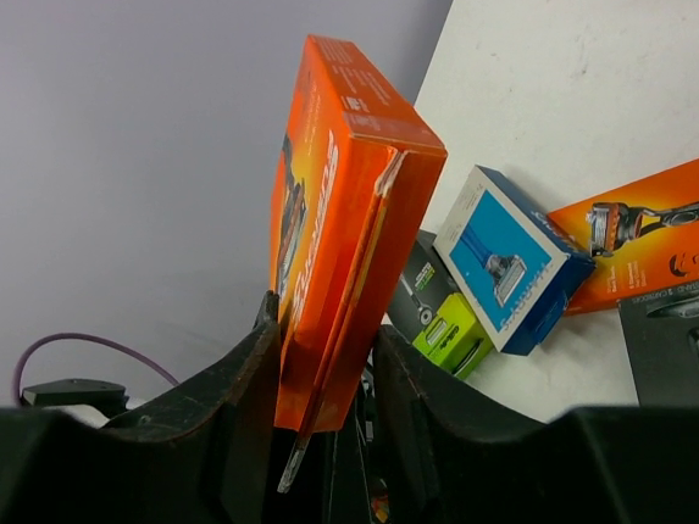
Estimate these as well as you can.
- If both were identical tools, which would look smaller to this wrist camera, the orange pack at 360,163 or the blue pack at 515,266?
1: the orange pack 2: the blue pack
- 2
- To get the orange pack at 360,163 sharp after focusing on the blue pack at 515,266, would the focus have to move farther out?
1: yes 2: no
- 2
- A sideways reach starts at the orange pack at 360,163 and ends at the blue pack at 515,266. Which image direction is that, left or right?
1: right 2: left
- 1
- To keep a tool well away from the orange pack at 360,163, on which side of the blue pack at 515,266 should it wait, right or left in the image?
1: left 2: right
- 2
